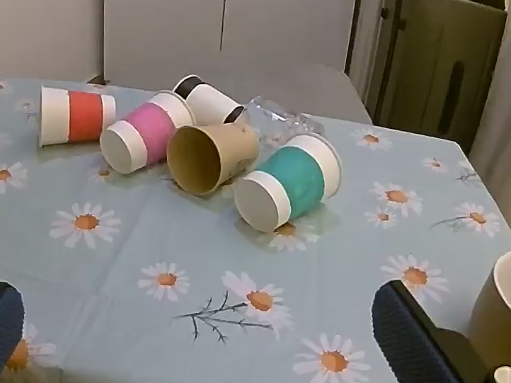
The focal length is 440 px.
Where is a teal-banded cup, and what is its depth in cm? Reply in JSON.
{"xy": [299, 175], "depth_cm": 38.5}
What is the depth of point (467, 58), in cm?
101.7
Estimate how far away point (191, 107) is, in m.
0.524
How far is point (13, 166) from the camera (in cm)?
46.9
